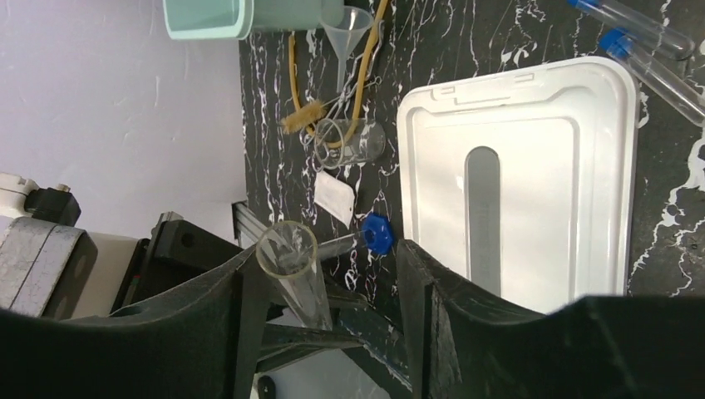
The image puts the spot at (89, 165) at a depth of 65.3 cm.
Measured from the camera, the spot at (643, 278) is 25.8 cm away.
The front-to-back separation from the spot at (444, 370) back to the spot at (196, 155) is 69.3 cm.
Given the spot at (638, 267) and the spot at (446, 246), the farther one from the lens is the spot at (446, 246).
From the lens, the spot at (406, 229) is about 41.7 cm away.
Measured point to point, the spot at (643, 278) and the spot at (638, 267) are 0.9 cm apart.
